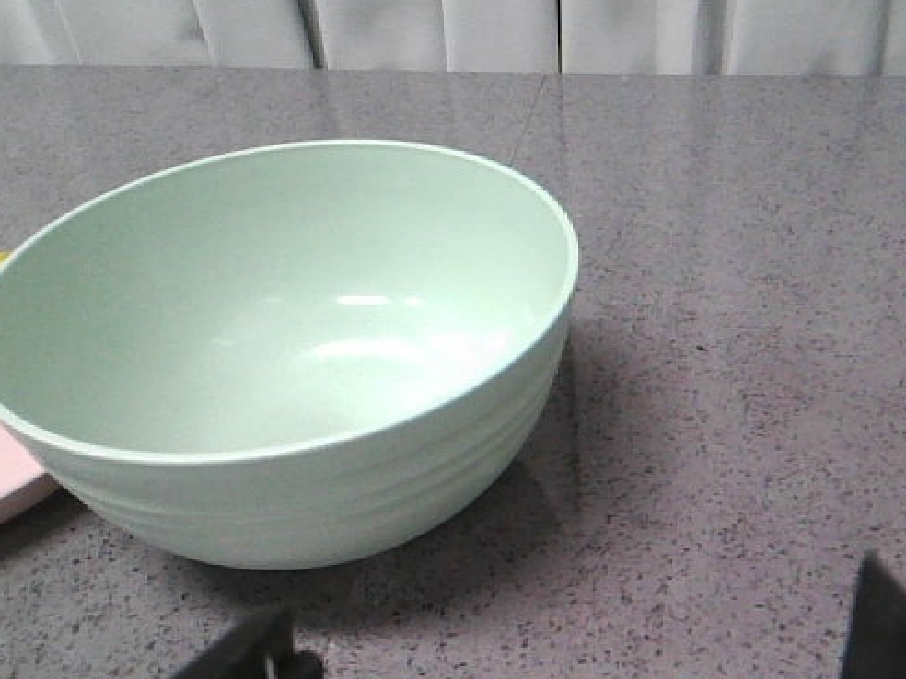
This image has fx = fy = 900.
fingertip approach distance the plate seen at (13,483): 19.8 cm
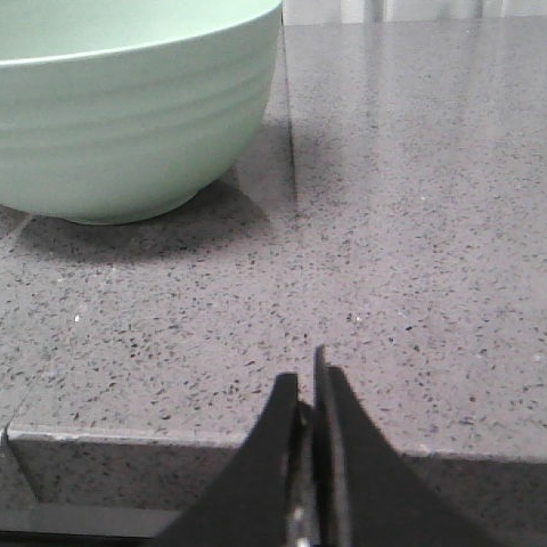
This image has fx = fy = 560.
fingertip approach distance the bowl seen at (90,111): 12.1 cm
